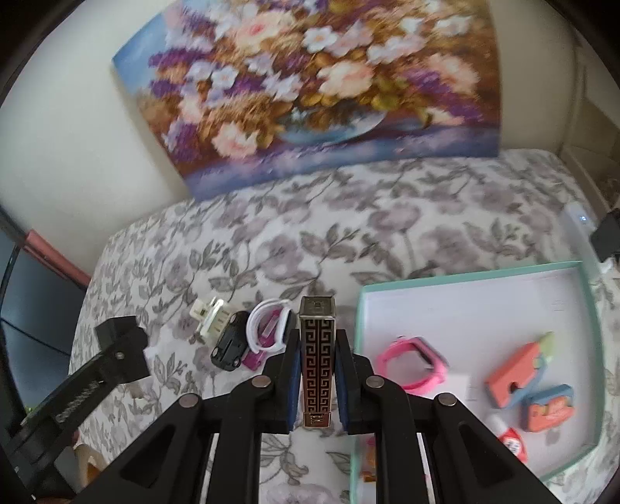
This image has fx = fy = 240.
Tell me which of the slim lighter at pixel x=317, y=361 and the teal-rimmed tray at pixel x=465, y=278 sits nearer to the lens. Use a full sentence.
Of the slim lighter at pixel x=317, y=361 and the teal-rimmed tray at pixel x=465, y=278, the one in front from the camera's view is the slim lighter.
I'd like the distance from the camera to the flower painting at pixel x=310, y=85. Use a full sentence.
The flower painting at pixel x=310, y=85 appears at a camera distance of 25.9 cm.
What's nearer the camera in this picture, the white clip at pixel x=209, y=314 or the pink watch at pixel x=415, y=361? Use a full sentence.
Between the white clip at pixel x=209, y=314 and the pink watch at pixel x=415, y=361, the one closer to the camera is the pink watch.
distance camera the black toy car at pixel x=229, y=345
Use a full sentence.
From the viewpoint of this photo, the black toy car at pixel x=229, y=345 is 24.6 cm away.
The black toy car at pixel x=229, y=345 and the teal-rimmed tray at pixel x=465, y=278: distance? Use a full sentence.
The distance separating the black toy car at pixel x=229, y=345 and the teal-rimmed tray at pixel x=465, y=278 is roughly 26.1 cm.
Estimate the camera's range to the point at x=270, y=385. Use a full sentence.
The camera sees the point at x=270, y=385 at a depth of 7.5 cm.
